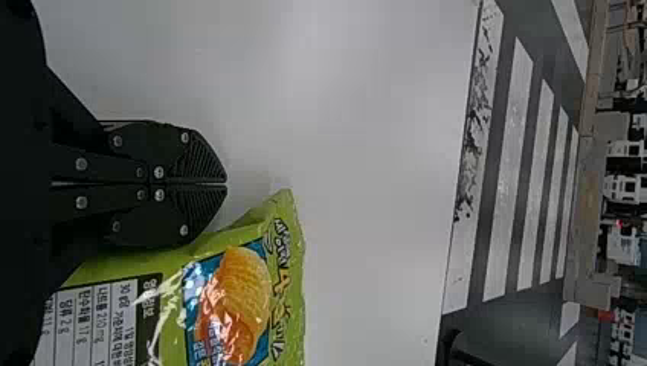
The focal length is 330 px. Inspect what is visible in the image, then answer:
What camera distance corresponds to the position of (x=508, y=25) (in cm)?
266.2

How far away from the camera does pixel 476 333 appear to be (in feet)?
8.720

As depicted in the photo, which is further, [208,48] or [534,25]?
[534,25]

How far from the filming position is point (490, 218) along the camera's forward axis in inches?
105.02

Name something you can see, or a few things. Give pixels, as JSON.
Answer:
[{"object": "snack bag", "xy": [229, 304]}]

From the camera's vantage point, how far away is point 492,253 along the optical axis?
2.766 m

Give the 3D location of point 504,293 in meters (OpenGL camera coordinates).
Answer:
(1.649, -1.054, -3.093)

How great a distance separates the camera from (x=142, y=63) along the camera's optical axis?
176 millimetres

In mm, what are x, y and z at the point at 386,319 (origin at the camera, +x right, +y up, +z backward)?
(62, -148, -354)

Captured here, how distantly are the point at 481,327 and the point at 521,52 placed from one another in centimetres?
240.0

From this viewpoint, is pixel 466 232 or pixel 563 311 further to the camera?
pixel 563 311

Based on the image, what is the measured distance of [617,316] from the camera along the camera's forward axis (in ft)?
34.589

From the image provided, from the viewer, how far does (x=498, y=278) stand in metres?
2.918

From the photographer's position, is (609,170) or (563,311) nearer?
(563,311)

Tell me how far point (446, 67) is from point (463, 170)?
1.991m

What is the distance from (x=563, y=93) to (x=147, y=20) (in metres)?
5.194

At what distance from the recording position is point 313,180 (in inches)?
10.56

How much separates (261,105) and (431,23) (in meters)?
0.256
